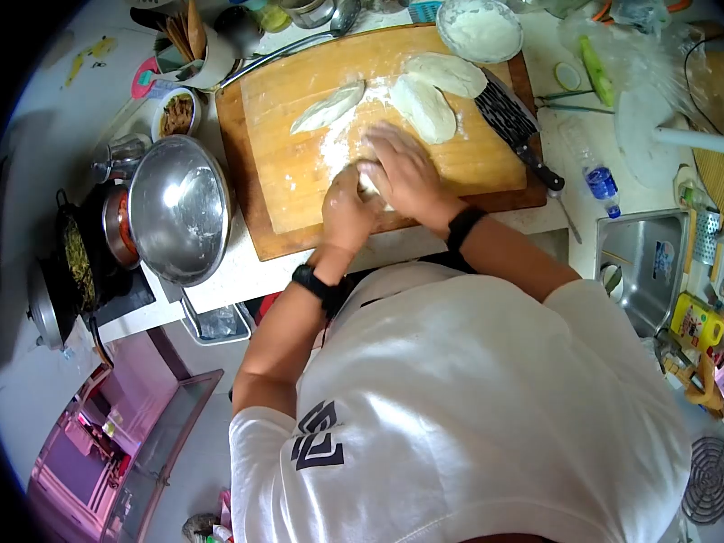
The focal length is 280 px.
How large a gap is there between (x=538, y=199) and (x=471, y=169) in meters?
0.145

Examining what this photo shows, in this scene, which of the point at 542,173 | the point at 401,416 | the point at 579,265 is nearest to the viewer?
the point at 401,416

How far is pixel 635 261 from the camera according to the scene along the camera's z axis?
0.629 meters

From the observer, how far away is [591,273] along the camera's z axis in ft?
1.584

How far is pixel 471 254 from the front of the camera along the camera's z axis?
14.09 inches

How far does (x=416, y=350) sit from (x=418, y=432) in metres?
0.066

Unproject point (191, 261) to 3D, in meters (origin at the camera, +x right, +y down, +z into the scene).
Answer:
(-0.388, -0.028, 0.546)

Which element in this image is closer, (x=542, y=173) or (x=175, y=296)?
(x=542, y=173)

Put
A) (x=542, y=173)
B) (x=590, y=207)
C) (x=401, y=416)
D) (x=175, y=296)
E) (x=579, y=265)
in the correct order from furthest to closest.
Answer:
(x=175, y=296)
(x=579, y=265)
(x=590, y=207)
(x=542, y=173)
(x=401, y=416)

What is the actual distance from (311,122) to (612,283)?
989 mm

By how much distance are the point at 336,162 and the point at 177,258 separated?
1.377 ft

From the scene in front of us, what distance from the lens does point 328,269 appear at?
35.8 cm

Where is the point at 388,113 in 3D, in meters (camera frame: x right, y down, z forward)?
(0.034, -0.254, 0.395)

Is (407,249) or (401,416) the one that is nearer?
(401,416)

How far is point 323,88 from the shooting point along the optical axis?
38.7 centimetres

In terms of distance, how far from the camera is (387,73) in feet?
1.208

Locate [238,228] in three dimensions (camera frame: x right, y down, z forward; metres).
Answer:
(-0.262, -0.093, 0.540)

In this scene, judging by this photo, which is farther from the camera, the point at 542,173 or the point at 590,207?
the point at 590,207

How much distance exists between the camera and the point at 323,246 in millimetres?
358

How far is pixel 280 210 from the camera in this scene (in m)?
0.478

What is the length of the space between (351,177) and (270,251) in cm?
24.6

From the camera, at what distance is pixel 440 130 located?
37.7 centimetres

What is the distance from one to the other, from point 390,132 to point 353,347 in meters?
0.314
